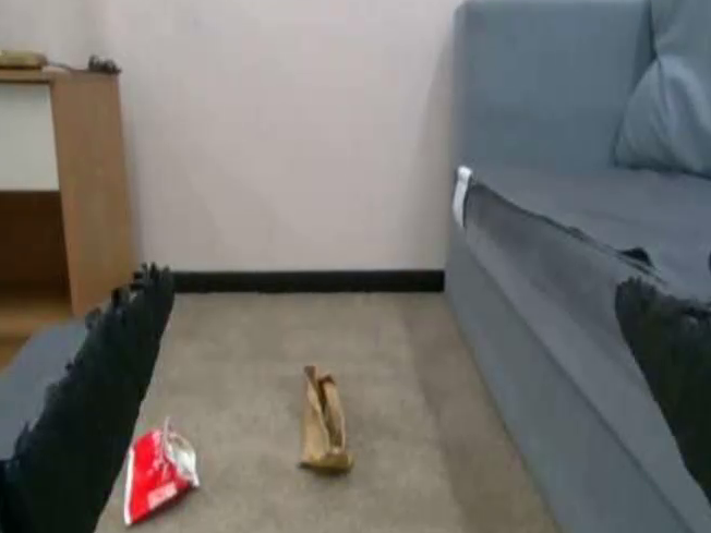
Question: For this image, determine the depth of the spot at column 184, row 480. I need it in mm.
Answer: 749 millimeters from the camera.

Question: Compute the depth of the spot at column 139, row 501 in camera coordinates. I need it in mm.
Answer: The camera is 713 millimeters from the spot at column 139, row 501.

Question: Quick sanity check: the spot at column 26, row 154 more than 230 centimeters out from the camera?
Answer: no

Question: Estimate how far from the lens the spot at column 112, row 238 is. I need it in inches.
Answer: That's 48.3 inches.

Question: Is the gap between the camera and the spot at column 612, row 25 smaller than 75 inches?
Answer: yes

